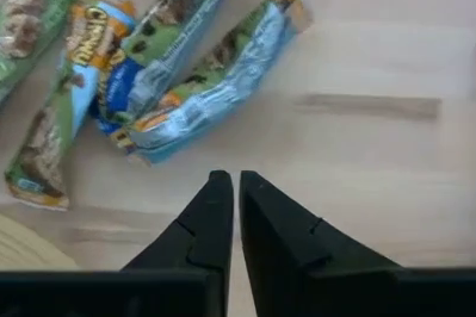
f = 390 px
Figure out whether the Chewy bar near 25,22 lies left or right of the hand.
left

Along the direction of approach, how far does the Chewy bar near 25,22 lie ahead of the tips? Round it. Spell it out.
twelve centimetres

